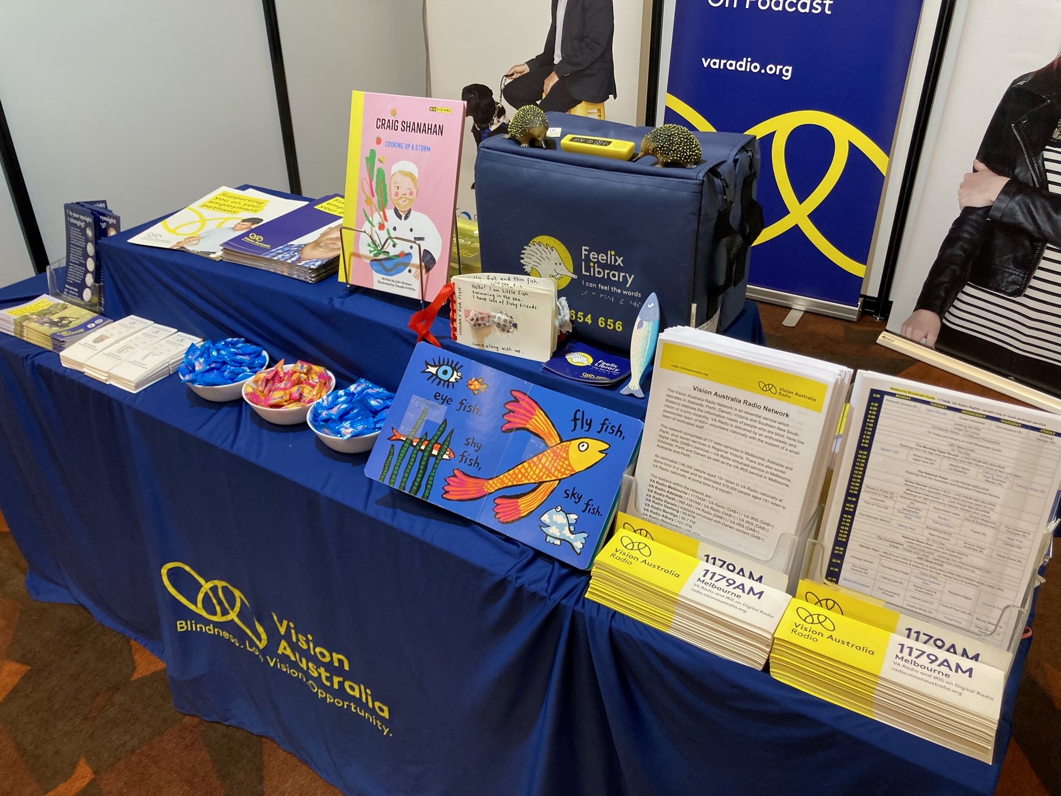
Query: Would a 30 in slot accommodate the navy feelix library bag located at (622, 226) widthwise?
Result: yep
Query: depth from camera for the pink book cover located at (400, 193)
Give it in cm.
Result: 144.5 cm
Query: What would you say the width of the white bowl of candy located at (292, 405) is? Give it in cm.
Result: 14.2 cm
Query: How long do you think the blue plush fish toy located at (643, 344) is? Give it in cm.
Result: 13.7 cm
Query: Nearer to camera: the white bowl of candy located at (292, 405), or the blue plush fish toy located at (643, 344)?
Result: the blue plush fish toy
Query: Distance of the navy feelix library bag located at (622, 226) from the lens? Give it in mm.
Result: 1238 mm
